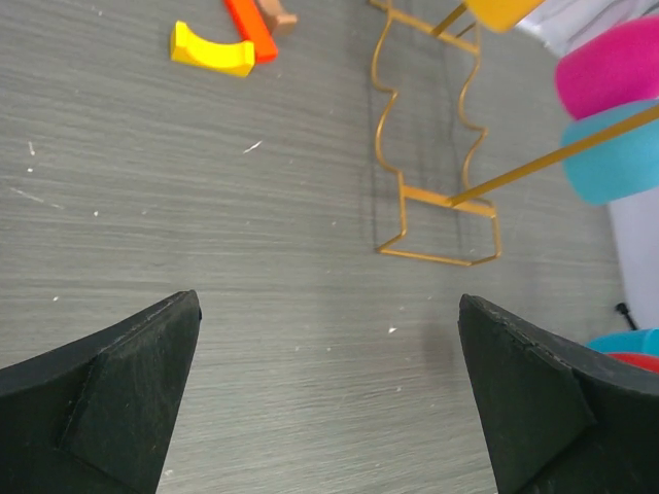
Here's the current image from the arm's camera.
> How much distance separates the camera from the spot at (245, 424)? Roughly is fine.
approx. 15 inches
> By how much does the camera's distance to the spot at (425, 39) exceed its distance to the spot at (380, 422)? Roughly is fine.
approx. 7 inches
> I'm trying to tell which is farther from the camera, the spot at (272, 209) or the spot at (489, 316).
the spot at (272, 209)
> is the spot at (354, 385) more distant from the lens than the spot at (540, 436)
yep
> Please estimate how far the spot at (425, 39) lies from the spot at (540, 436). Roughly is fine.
approx. 25 inches
